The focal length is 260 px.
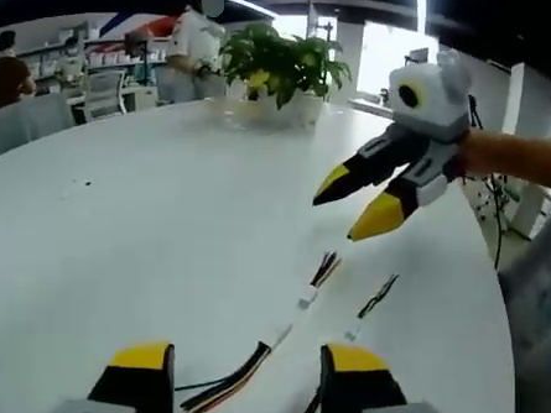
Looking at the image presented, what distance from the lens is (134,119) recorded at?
797 millimetres

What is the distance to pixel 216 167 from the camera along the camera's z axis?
1.407ft

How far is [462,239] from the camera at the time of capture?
0.326 m

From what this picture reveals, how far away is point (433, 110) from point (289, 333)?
22.0 centimetres

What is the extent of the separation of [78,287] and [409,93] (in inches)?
13.41

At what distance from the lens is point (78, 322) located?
140 mm

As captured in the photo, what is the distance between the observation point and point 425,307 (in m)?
0.203

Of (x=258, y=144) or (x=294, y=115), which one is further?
(x=294, y=115)

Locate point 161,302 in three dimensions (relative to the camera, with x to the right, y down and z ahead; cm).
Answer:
(-8.7, 7.3, 17.7)

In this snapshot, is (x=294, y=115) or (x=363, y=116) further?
(x=363, y=116)

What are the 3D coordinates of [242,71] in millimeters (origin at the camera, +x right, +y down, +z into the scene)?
(-89, -397, 682)

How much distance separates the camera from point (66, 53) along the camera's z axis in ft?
10.107

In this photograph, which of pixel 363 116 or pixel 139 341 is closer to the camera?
pixel 139 341

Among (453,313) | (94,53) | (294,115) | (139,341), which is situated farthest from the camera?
(94,53)

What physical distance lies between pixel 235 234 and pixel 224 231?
0.040 feet

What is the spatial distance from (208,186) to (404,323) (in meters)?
0.299

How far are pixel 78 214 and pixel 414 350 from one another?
1.272 ft

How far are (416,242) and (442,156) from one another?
138 millimetres

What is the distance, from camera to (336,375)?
0.258 feet

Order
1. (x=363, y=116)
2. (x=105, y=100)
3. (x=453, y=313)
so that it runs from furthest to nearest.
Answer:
(x=105, y=100), (x=363, y=116), (x=453, y=313)

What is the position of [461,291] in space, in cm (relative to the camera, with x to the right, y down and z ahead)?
(21.0, 8.8, 22.4)

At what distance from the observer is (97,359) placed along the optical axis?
0.394ft

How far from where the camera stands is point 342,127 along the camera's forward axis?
3.047 ft
